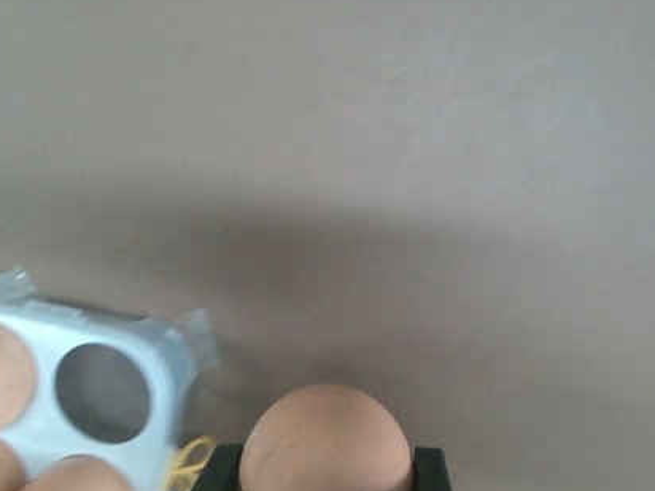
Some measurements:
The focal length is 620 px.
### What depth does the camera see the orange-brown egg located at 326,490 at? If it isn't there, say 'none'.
Around 133 mm

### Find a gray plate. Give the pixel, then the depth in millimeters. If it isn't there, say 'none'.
none

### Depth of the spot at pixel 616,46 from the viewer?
Around 231 mm

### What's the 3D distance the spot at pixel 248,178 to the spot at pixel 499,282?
Around 110 mm

